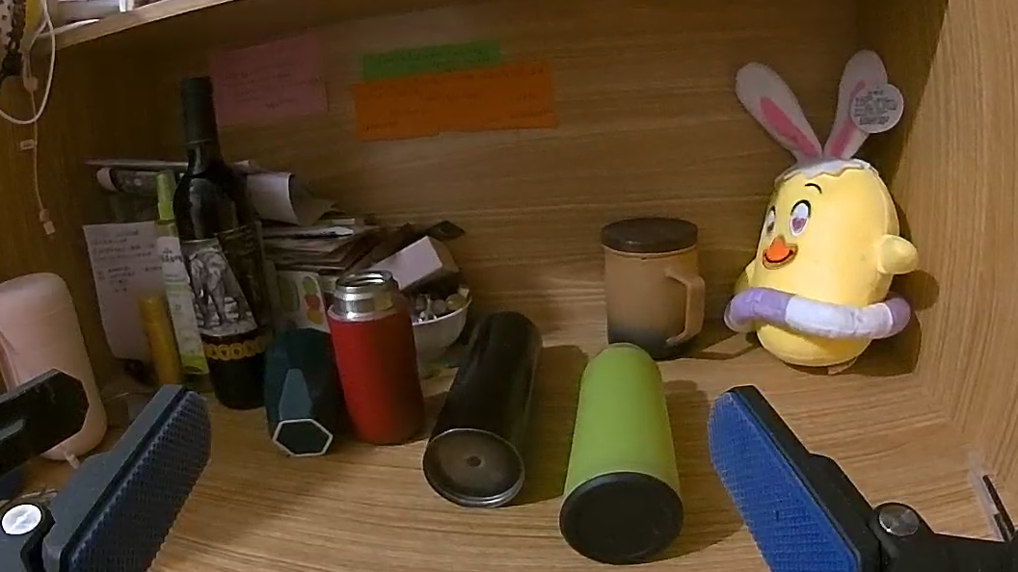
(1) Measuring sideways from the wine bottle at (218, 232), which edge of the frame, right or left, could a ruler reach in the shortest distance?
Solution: Left.
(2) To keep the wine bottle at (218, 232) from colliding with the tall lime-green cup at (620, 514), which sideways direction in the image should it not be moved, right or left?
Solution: Right.
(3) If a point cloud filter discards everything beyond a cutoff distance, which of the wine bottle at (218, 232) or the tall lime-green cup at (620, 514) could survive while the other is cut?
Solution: The tall lime-green cup.
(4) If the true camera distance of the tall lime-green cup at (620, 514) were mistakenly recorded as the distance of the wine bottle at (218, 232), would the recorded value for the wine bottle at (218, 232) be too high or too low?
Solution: Too low.
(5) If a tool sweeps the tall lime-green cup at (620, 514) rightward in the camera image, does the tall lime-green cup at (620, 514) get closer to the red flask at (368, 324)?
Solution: No.
